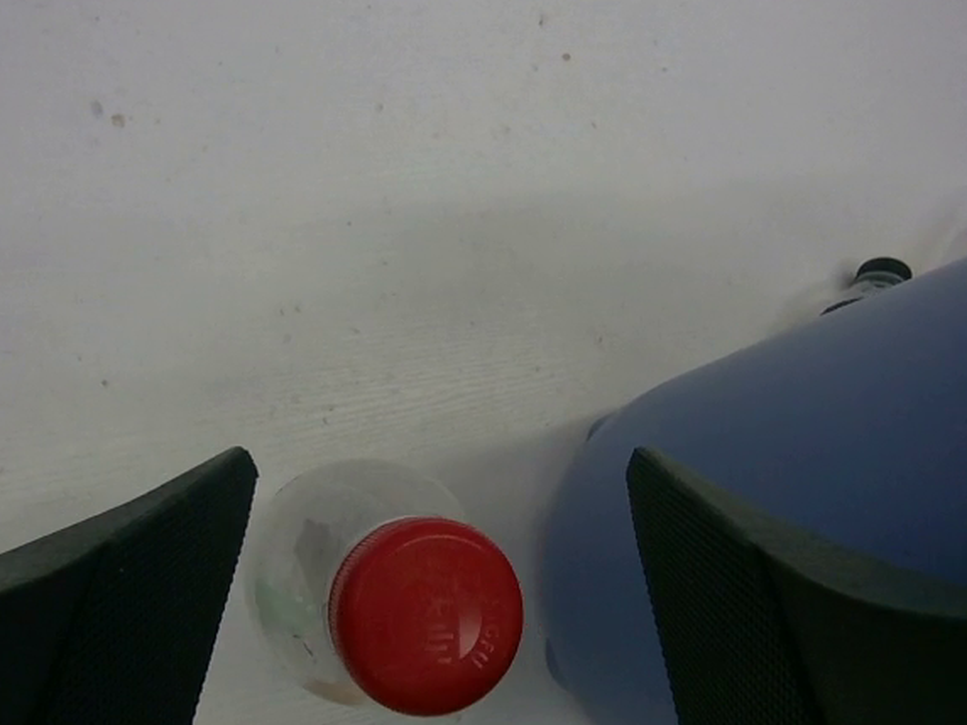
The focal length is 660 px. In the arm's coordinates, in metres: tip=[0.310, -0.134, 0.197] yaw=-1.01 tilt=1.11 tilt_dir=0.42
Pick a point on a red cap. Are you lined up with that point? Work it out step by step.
Red cap: pixel (425, 615)
Where the gripper would land if it went straight down: (344, 524)
Error right in the image: about -0.010 m (measured parallel to the ground, though from here the point appears right of the landing spot)
Error up in the image: about -0.023 m
Image right, in the arm's axes = (cos(yaw), sin(yaw)) = (cos(-1.01), sin(-1.01)) = (0.532, -0.847)
Image up, in the arm's axes = (-sin(yaw), cos(yaw)) = (0.847, 0.532)
Move = error right * image right + error up * image up = -0.010 * (0.532, -0.847) + (-0.023) * (0.847, 0.532) = (-0.025, -0.004) m
New position = tip + move = (0.310, -0.134) + (-0.025, -0.004) = (0.285, -0.138) m
Length of the move = sqrt((-0.025)^2 + (-0.004)^2) = 0.025 m
Lined up (within 0.02 m)? 0.025 >= 0.02, so no
